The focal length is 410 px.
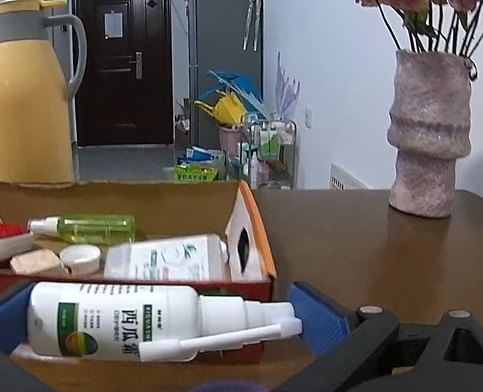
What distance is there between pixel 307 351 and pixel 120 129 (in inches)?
183.41

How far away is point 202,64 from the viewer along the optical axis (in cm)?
297.6

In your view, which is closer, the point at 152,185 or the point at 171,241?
the point at 171,241

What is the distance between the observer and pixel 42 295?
0.12 metres

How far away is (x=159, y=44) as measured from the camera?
439.5 centimetres

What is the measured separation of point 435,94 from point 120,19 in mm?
4505

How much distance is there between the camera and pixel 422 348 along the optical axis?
8.7 centimetres

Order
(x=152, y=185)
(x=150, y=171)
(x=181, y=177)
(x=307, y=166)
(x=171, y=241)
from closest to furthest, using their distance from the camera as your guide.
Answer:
(x=171, y=241) → (x=152, y=185) → (x=307, y=166) → (x=181, y=177) → (x=150, y=171)

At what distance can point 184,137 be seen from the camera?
382.2 cm

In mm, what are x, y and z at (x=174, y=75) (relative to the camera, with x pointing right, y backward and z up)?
(-754, -4530, 1393)

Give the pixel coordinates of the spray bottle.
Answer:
[120,322]

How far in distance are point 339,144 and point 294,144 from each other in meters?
0.59

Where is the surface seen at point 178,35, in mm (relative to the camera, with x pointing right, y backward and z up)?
(-681, -4407, 1848)

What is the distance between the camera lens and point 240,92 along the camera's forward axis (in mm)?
2386

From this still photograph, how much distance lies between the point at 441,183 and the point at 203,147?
274.7 cm

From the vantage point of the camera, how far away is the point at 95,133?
4.57 m

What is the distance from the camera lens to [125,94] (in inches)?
176.90

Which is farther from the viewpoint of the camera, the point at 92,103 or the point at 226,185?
the point at 92,103
